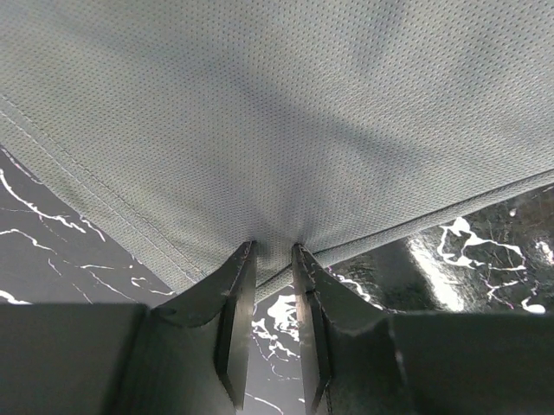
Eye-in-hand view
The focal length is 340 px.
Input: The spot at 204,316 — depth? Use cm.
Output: Approximately 7.2 centimetres
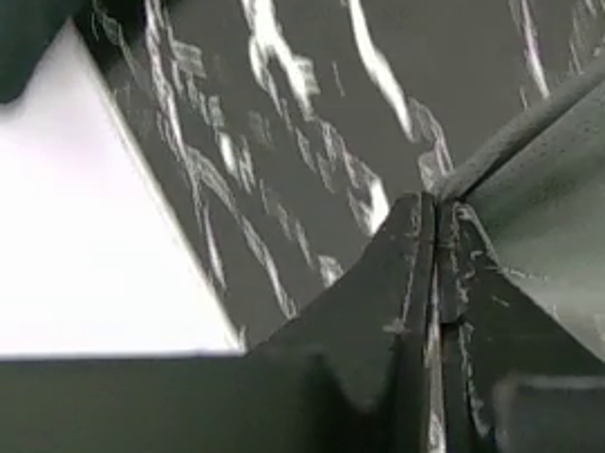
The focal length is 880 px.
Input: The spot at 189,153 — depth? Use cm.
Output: Approximately 40.5 centimetres
